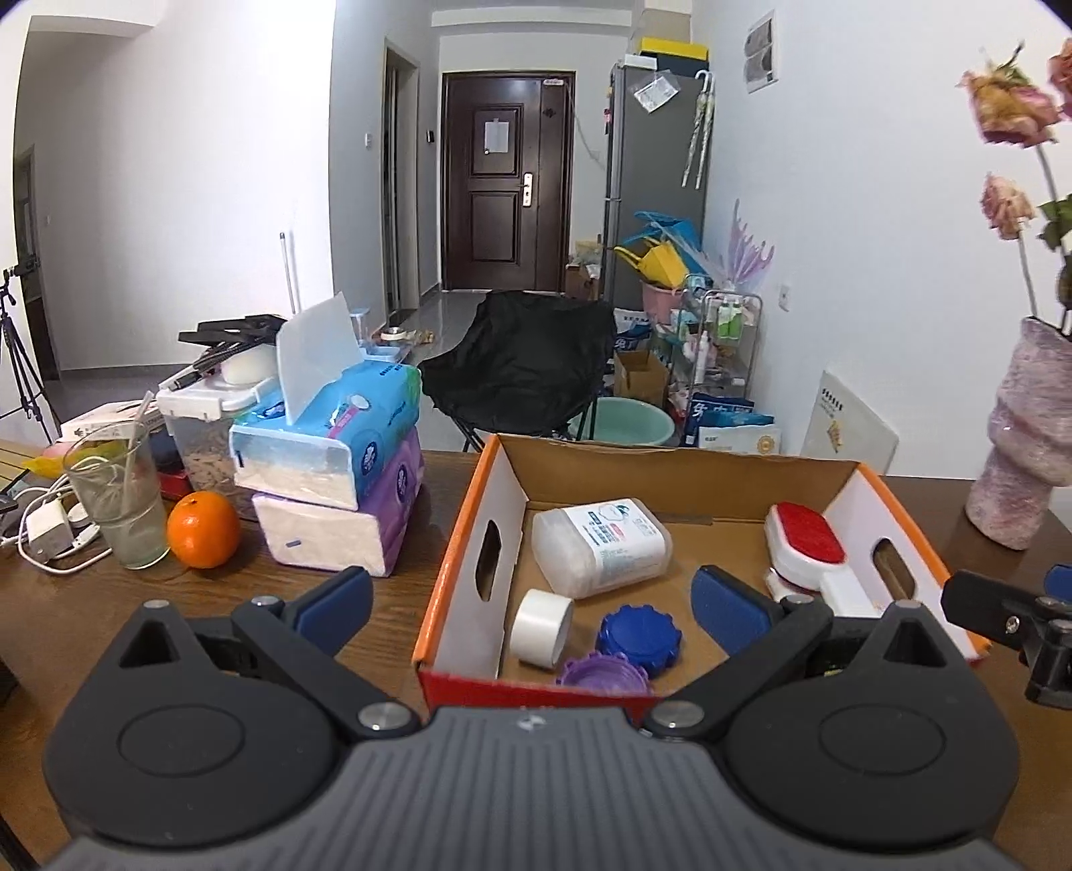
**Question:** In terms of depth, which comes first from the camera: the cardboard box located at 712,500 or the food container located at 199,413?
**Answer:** food container

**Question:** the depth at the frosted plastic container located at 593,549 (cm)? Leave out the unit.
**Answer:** 32.7

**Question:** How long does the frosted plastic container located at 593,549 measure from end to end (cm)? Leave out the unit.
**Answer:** 9.4

